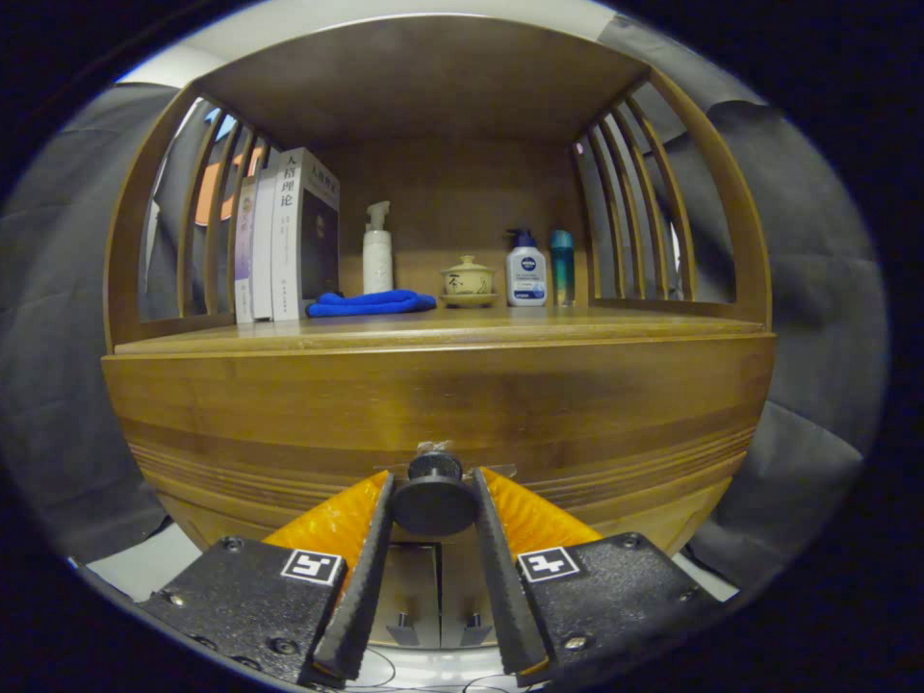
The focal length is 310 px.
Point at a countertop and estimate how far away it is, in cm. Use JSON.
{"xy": [579, 324], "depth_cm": 14.9}
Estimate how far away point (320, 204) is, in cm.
38.2
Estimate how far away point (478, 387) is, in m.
0.138
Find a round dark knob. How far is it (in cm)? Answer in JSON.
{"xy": [435, 496], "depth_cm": 11.0}
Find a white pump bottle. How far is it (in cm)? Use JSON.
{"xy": [377, 253], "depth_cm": 43.6}
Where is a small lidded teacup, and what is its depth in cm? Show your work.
Pixel: (469, 281)
Opposite edges: (443, 281), (493, 281)
Span in pixels = 493 − 443 = 50 px
Real span ≈ 6.9 cm
Distance from the camera = focal length × real span / span in pixels = 310 × 6.9 / 50 = 42.8 cm
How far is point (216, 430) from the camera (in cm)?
14.7
